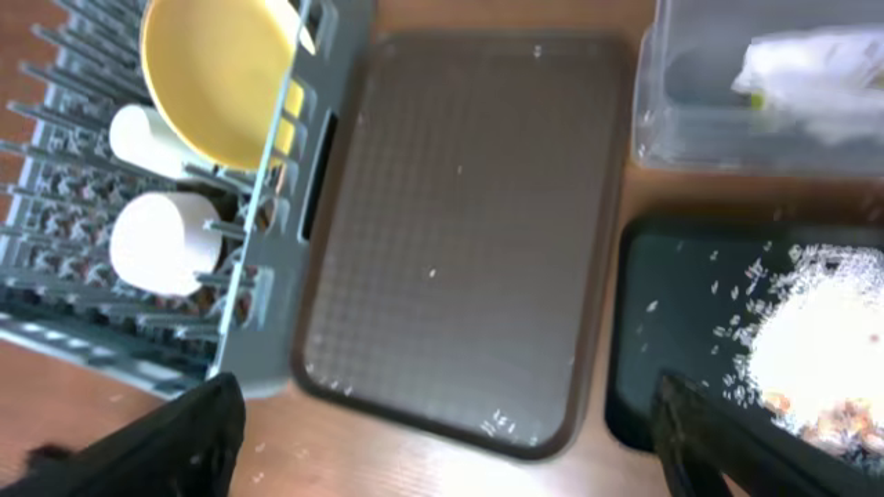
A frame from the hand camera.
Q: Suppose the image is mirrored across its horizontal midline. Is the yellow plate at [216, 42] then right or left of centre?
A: left
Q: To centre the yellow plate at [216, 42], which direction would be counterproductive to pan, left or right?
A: right
